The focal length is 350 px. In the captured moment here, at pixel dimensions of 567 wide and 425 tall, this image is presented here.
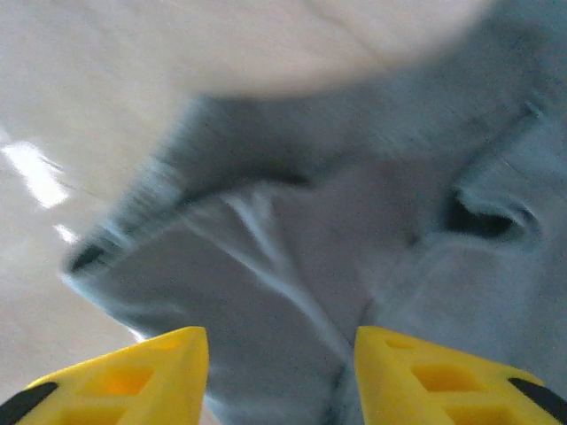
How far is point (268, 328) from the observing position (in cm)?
16.2

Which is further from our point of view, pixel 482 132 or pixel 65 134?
pixel 482 132

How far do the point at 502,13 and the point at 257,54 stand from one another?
4.02 inches

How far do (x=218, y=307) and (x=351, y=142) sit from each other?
3.64 inches

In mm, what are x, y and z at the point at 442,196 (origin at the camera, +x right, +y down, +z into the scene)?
(75, -8, 157)

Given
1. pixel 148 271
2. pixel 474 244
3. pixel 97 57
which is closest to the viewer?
pixel 97 57

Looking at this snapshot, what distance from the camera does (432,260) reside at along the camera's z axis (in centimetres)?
16.5

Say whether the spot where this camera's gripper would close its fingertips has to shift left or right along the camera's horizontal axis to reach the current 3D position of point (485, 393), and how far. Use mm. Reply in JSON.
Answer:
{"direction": "right", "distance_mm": 35}

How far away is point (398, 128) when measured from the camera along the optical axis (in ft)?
0.48

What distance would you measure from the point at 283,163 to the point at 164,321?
87 millimetres

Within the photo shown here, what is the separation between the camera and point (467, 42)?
141 mm

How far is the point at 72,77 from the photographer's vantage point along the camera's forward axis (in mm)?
120

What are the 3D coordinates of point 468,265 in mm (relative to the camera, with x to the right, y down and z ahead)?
(94, 25, 170)

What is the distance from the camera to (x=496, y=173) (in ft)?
0.52

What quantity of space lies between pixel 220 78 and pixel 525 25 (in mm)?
128

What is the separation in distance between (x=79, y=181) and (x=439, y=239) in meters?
0.16

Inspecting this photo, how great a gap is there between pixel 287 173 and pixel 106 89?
0.239 ft

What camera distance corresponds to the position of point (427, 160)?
0.495 ft

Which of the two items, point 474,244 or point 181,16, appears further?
point 474,244

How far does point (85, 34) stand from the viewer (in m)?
0.12

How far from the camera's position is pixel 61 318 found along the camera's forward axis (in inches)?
5.77

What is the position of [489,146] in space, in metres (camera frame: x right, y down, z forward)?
(0.096, -0.031, 0.157)

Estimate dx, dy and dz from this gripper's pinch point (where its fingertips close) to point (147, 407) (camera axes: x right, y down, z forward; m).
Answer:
(-0.022, -0.003, -0.036)

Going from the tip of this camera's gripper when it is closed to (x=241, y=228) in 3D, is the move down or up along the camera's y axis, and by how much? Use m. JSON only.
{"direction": "up", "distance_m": 0.029}

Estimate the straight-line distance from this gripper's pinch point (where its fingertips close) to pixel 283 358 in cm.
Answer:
8.4

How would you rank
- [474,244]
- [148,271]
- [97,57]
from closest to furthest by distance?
[97,57], [148,271], [474,244]

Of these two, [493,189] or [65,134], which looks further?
[493,189]
